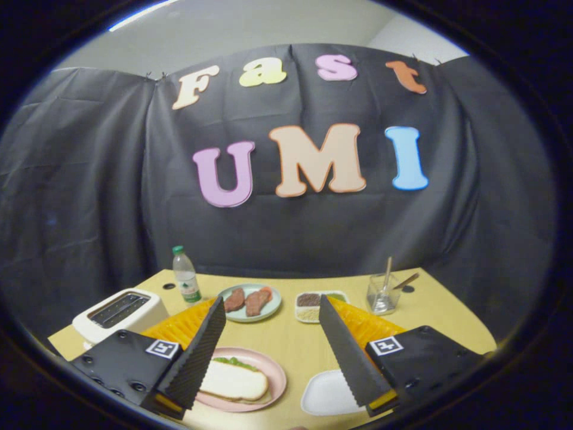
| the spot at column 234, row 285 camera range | 612 mm |
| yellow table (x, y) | column 295, row 340 |
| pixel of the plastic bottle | column 185, row 276 |
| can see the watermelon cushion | nope |
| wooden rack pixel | not visible |
